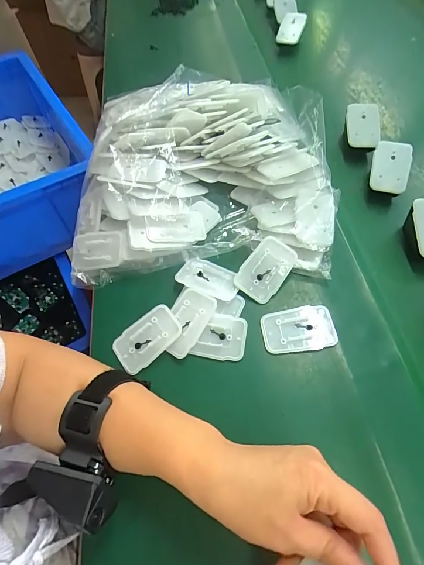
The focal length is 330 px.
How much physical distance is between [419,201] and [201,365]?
28.6 centimetres

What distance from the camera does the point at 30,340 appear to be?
0.29 metres

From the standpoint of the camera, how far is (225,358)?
31.8 cm

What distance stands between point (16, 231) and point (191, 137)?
0.28m

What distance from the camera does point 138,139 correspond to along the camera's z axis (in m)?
0.39

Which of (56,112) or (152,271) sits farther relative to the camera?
(56,112)

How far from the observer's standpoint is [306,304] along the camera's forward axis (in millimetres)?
337

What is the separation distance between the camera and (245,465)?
20.8 centimetres

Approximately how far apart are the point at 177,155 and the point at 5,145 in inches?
14.22

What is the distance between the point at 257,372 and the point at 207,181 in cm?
24.9

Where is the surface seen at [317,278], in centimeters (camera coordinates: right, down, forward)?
(11.2, -0.4, 34.9)

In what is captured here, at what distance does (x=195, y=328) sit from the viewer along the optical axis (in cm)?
32.6

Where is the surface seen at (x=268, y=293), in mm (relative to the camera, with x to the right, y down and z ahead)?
(60, 11, 346)

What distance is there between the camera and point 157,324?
330 millimetres

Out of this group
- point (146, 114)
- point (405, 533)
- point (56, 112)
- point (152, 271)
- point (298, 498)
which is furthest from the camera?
point (56, 112)

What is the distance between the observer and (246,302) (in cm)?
34.8

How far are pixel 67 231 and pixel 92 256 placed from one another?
0.609 feet

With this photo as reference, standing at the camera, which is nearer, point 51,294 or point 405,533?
point 405,533

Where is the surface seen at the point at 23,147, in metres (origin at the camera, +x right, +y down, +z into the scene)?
(-0.329, -0.235, 0.570)

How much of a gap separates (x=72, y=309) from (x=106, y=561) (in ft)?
1.23

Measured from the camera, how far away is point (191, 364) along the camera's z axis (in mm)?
320

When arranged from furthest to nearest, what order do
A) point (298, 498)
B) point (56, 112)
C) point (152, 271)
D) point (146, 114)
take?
point (56, 112) > point (146, 114) > point (152, 271) > point (298, 498)
